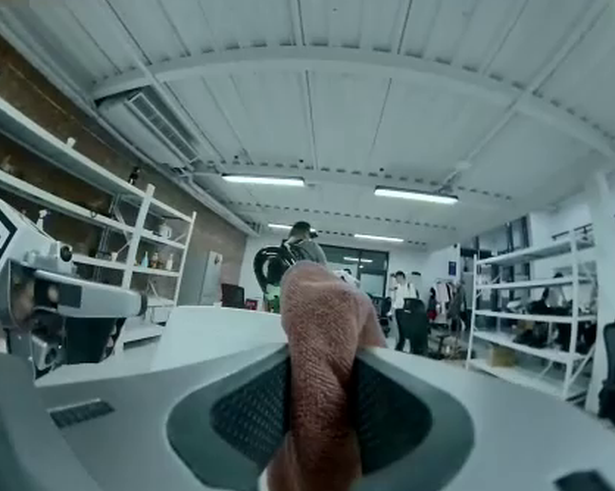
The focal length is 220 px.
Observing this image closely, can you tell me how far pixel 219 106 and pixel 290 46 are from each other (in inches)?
47.21

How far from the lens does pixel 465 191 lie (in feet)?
9.816

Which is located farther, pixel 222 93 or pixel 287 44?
pixel 222 93

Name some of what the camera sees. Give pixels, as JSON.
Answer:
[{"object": "cloth", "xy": [322, 410]}]

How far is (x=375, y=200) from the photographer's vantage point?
403.9cm

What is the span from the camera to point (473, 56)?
1089 mm

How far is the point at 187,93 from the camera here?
2.022m

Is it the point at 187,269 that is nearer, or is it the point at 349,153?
the point at 349,153

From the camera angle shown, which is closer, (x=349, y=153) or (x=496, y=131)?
(x=496, y=131)

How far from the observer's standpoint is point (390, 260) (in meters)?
5.341

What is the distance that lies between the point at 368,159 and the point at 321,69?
5.269 ft

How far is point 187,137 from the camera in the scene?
105.10 inches

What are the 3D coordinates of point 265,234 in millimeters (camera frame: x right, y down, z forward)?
(-1069, -278, 5607)

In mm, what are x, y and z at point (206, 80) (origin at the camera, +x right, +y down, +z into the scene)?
(-1045, -1656, 1831)

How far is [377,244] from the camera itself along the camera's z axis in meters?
5.325

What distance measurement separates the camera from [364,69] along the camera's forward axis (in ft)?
4.461

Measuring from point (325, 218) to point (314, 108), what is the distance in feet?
10.229

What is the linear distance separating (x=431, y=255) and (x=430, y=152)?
3.604 m
